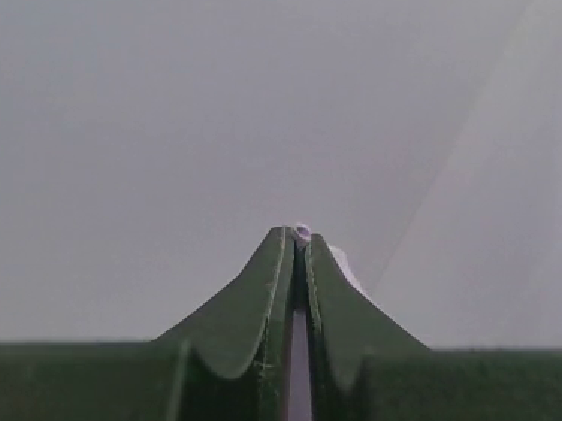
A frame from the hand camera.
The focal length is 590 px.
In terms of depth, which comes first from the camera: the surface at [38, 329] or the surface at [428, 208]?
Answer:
the surface at [38, 329]
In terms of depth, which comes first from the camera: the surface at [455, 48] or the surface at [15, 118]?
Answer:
the surface at [15, 118]
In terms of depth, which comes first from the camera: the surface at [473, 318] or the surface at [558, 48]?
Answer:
the surface at [558, 48]
